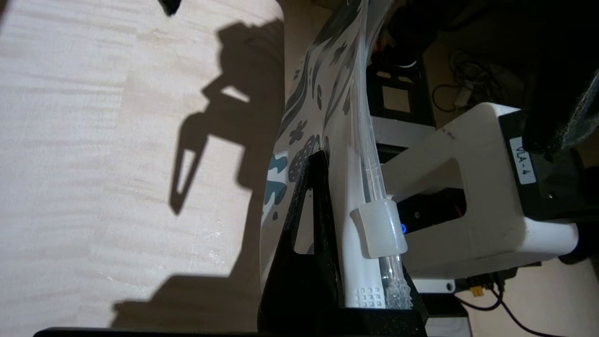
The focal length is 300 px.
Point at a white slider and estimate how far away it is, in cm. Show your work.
Location: (379, 227)
Endpoints: (376, 200), (388, 255)
Apparent size = sqrt((388 - 376)^2 + (255 - 200)^2) = 56 px
Real size ≈ 1.2 cm
Depth = focal length * real size / apparent size = 300 * 1.2 / 56 = 6.4 cm
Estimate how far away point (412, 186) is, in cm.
39.2
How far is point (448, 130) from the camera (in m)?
0.320
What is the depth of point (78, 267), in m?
0.176
